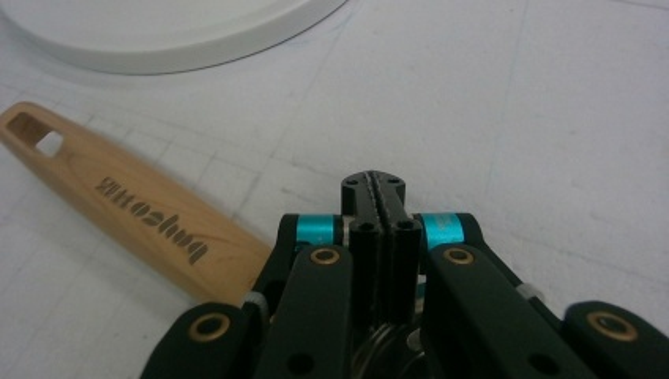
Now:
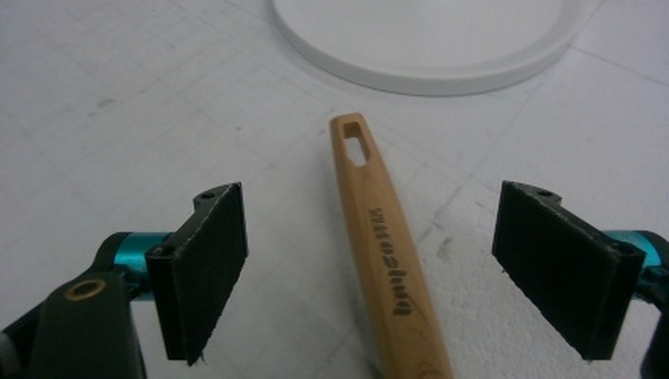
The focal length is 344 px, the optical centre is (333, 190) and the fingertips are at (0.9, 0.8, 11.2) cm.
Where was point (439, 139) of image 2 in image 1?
[231, 118]
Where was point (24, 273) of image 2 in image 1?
out of view
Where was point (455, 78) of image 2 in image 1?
[234, 32]
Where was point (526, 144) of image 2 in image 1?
[338, 94]
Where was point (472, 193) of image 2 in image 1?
[275, 178]
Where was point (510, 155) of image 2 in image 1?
[319, 114]
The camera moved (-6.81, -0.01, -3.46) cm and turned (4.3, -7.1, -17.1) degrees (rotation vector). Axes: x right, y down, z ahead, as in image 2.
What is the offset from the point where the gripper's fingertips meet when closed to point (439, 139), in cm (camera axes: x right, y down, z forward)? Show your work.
Same point in image 1: (231, 118)
Lens distortion: small
With the camera's turn undone = (231, 118) rotated by (-4.3, 7.1, 17.1) degrees = (297, 126)
Shift in x = 297 - 439 = -142 px
Pixels from centre = 297 - 333 = -36 px
Depth = (focal length * move right - pixels from centre * move ahead) / shift = (344 * (-6.81) - (-36) * (-3.46)) / (-142) = (-2342.64 - 124.56) / (-142) = -2467.2 / (-142) = 17.4 cm
Right of the camera = (x - centre x) * depth / focal length = (439 - 333) * 17.4 / 344 = 5.4 cm
Down from the camera = (y - centre y) * depth / focal length = (139 - 190) * 17.4 / 344 = -2.6 cm
Offset = (right, down, depth) - fingertips = (5.4, -2.6, 17.4) - (0.9, 0.8, 11.2) = (4.5, -3.4, 6.2) cm
Between the fingers? no
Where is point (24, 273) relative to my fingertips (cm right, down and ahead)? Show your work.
Same point in image 1: out of view, so can't triangulate
Depth by eye: about 14.2 cm
Right of the camera: about -12.9 cm
Down from the camera: about 3.5 cm
Offset = (right, down, depth) - fingertips = (-12.9, 3.5, 14.2) - (0.9, 0.8, 11.2) = (-13.8, 2.7, 3.0) cm
Between the fingers? no
